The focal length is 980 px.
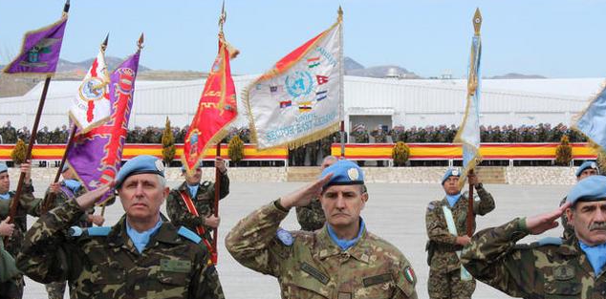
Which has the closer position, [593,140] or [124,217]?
[124,217]

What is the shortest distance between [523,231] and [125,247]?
5.79 feet

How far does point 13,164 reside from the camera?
32520 millimetres

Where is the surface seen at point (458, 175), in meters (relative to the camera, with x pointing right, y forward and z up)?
(1.44, 9.01, -0.24)

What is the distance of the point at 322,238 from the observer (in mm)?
4416

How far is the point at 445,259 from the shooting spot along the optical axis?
337 inches

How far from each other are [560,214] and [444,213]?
4.70 m

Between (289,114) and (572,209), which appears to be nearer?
(572,209)

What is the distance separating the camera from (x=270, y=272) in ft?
14.7

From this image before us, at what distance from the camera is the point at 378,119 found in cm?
4580

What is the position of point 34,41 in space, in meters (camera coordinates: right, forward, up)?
(-2.05, 7.49, 0.82)

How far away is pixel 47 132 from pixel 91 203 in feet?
102

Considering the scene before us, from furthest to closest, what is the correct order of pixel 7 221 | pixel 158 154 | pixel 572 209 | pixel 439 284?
pixel 158 154 > pixel 439 284 > pixel 7 221 > pixel 572 209

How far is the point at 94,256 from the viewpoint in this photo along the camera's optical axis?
14.5 ft

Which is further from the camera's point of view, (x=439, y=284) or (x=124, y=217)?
(x=439, y=284)

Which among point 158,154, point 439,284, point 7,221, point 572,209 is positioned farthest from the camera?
point 158,154

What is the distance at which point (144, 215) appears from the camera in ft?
14.4

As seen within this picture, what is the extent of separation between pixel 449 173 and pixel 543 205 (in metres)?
14.4

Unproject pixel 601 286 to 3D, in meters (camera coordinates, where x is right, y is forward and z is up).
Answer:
(1.25, 4.07, -0.57)

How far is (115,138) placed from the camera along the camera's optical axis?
8080 millimetres

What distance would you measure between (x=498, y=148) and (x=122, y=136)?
2481 centimetres

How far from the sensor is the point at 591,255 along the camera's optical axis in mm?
4131

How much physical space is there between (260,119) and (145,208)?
3.30m
